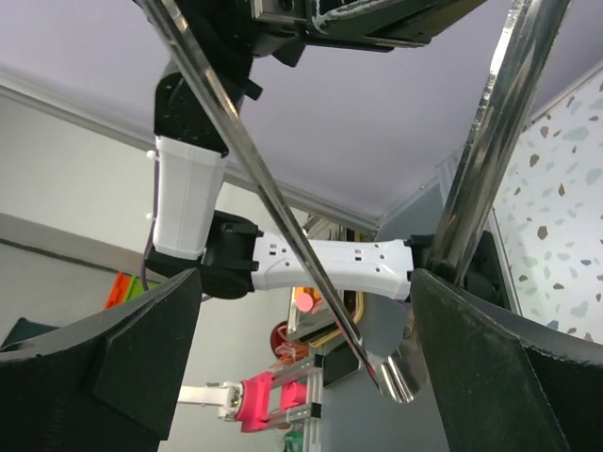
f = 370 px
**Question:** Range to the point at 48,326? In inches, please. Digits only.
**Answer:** 78.3

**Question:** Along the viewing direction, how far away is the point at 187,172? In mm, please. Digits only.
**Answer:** 314

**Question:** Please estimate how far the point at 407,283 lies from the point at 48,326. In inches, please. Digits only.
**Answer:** 87.5

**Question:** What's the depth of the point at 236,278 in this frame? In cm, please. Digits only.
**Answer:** 43.0

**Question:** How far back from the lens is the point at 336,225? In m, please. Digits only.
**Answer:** 0.925

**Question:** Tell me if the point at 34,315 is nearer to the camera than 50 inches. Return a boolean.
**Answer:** False

